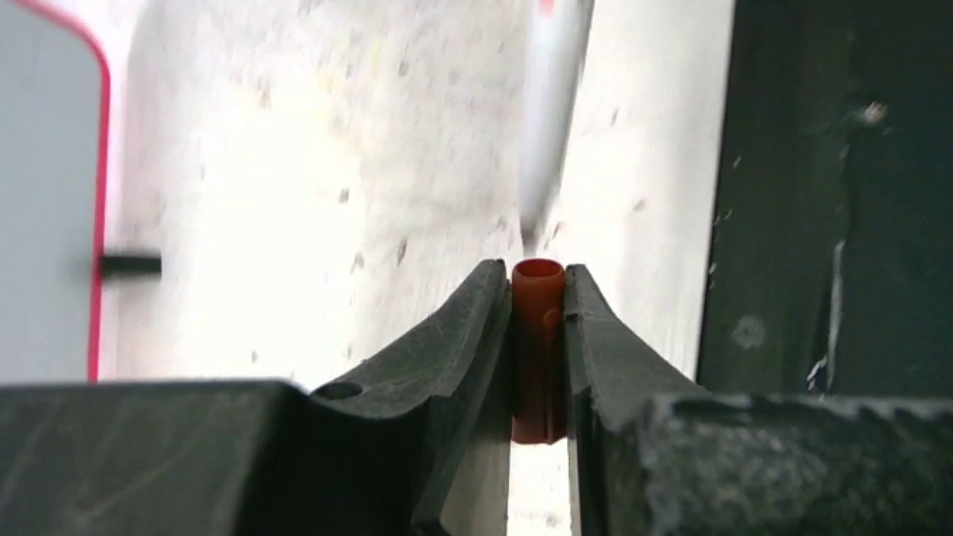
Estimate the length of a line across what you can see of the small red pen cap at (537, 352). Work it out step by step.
Physical size ~ 3.9 cm
Edges: (537, 443), (539, 258)
Size in pixels = sqrt((539 - 537)**2 + (443 - 258)**2) = 185 px
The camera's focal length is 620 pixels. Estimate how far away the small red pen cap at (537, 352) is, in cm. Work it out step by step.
Distance = focal length * physical size / size in pixels = 620 * 3.9 / 185 = 13.1 cm
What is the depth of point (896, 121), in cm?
31.7
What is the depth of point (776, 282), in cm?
30.5
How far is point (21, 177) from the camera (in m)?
0.276
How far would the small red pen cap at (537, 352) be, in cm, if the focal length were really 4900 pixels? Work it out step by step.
Distance = focal length * physical size / size in pixels = 4900 * 3.9 / 185 = 103.3 cm
